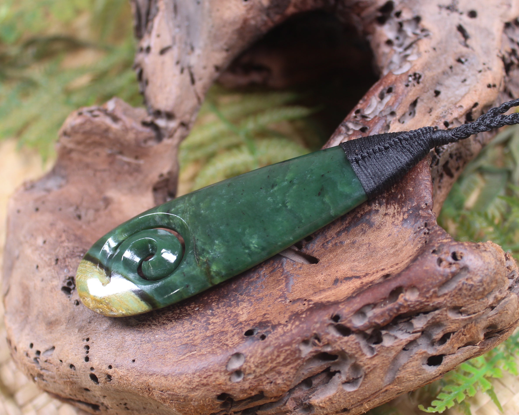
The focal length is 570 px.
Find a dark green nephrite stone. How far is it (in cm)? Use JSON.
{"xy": [215, 234], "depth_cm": 11.5}
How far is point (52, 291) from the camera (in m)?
0.123
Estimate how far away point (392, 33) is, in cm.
13.4
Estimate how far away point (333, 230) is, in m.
0.116
